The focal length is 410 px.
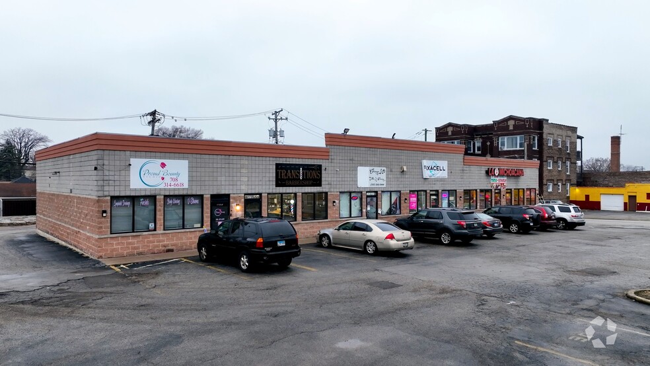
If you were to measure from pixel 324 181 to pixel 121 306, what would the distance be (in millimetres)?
14802

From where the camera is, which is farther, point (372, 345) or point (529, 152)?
point (529, 152)

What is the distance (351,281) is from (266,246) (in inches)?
118

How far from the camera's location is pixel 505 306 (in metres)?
10.0

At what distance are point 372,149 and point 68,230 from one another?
55.9ft

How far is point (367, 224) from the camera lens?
58.8 ft

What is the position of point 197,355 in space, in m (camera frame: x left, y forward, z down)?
(2.15, 6.94, 2.90)

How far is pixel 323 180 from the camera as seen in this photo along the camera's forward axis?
23.6m

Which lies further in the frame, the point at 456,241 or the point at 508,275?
the point at 456,241

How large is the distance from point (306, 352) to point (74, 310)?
610cm

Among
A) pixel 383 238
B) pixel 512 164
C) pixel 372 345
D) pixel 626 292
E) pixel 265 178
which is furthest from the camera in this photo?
pixel 512 164

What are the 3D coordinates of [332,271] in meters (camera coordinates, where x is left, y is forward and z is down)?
(-0.26, 13.95, 3.00)

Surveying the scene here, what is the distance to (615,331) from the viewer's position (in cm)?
834

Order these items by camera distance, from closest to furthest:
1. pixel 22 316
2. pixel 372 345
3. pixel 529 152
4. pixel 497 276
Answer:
pixel 372 345, pixel 22 316, pixel 497 276, pixel 529 152

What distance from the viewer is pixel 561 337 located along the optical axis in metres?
7.96

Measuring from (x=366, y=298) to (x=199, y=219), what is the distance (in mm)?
10986

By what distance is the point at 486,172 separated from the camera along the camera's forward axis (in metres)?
33.2

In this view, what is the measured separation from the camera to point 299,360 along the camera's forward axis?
6.75 metres

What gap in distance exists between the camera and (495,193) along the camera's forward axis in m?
34.8

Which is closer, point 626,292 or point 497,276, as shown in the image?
point 626,292

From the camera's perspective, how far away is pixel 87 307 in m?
9.91

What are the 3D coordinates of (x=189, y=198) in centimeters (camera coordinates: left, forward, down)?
(618, 1880, 71)

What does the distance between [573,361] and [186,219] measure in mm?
15835
